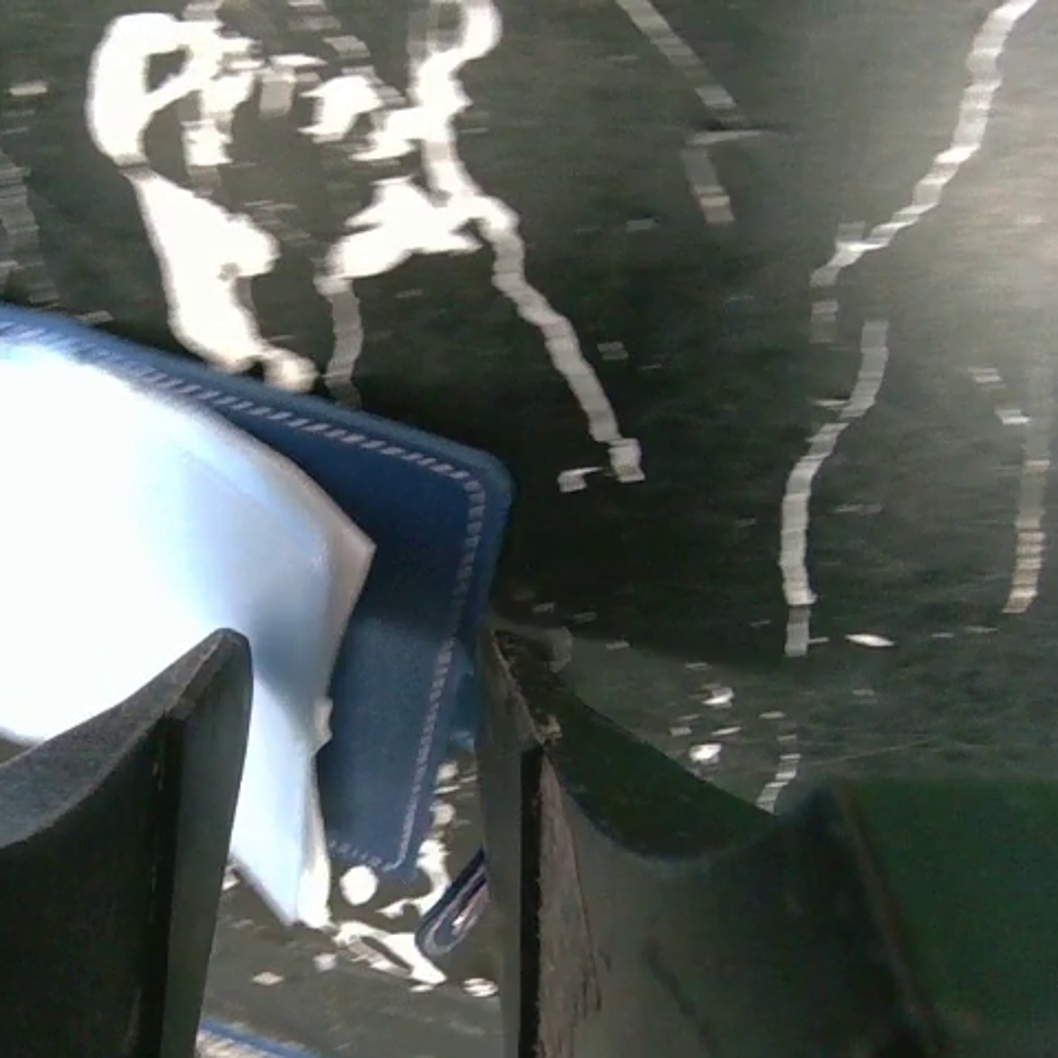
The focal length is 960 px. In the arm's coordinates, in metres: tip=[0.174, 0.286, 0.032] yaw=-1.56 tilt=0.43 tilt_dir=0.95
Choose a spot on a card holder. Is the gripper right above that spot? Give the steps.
Card holder: pixel (413, 486)
Where the gripper would land: (385, 598)
Gap right in the picture ≈ 0.004 m
Gap up in the picture ≈ 0.022 m
Picture right, in the arm's axes = (cos(yaw), sin(yaw)) = (cos(-1.56), sin(-1.56)) = (0.011, -1.000)
Picture up, in the arm's axes = (-sin(yaw), cos(yaw)) = (1.000, 0.011)
Move = gap right * picture right + gap up * picture up = 0.004 * (0.011, -1.000) + 0.022 * (1.000, 0.011) = (0.022, -0.004) m
Goal = tip + move = (0.174, 0.286) + (0.022, -0.004) = (0.196, 0.282) m
Length of the move = sqrt(0.022^2 + (-0.004)^2) = 0.022 m
Lined up (within 0.02 m)? 0.022 >= 0.02, so no
